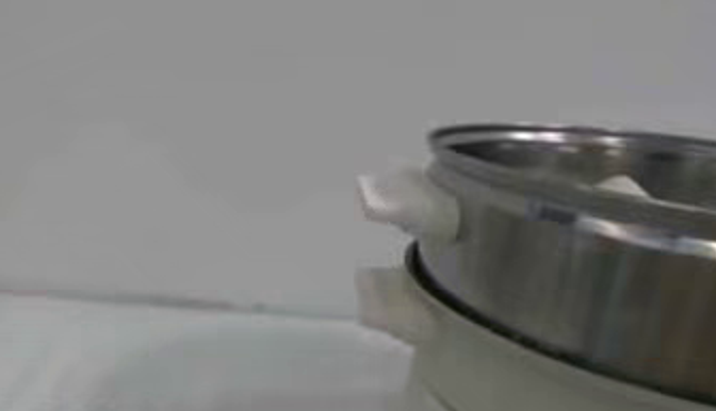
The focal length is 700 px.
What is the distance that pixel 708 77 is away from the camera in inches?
27.12

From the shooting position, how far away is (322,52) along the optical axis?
0.645 metres

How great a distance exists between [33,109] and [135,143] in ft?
0.326

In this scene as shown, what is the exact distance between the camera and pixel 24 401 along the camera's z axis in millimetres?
468

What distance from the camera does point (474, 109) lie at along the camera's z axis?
672mm

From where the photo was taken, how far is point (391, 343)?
0.649 metres

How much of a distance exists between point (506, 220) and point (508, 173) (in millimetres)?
20

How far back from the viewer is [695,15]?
0.674 metres

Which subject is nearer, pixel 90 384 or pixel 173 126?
pixel 90 384

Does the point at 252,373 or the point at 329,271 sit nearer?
the point at 252,373

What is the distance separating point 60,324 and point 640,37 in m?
0.577

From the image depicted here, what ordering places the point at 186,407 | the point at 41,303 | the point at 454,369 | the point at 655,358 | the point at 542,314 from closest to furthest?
1. the point at 655,358
2. the point at 542,314
3. the point at 454,369
4. the point at 186,407
5. the point at 41,303

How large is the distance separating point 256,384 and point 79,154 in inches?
11.10

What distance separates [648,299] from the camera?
0.278m

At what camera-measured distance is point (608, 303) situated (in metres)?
0.286

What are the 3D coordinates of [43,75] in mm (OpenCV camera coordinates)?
(-288, -119, 621)

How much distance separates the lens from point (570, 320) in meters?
0.296

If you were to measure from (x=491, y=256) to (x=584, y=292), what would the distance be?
47 mm

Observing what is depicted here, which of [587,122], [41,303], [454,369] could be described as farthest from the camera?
[587,122]

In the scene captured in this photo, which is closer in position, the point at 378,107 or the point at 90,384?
the point at 90,384

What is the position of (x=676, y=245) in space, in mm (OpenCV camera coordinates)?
(113, 16, 270)

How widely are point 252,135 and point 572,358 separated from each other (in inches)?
16.67

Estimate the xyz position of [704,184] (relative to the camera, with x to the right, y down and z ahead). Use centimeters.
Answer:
(22.7, -1.2, 50.5)
